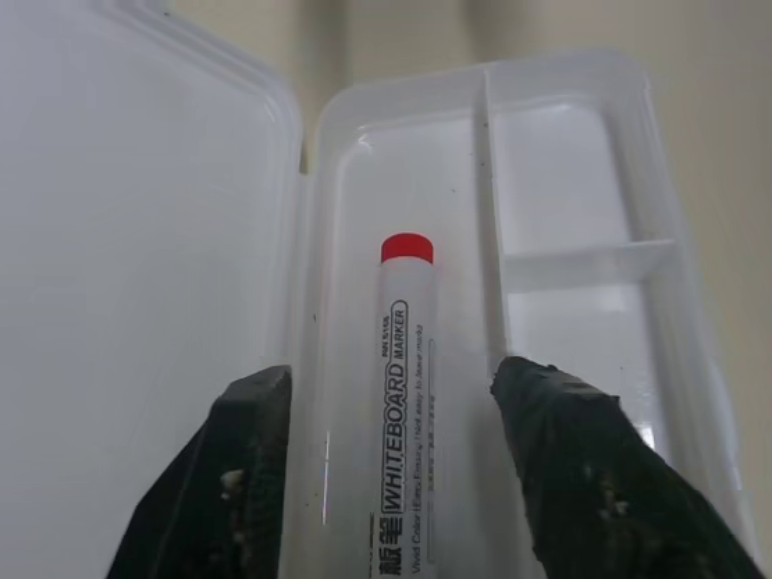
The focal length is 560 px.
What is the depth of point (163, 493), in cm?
7.0
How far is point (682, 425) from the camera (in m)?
0.120
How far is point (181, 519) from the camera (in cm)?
6.5
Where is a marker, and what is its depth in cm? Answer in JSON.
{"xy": [401, 521], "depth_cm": 11.2}
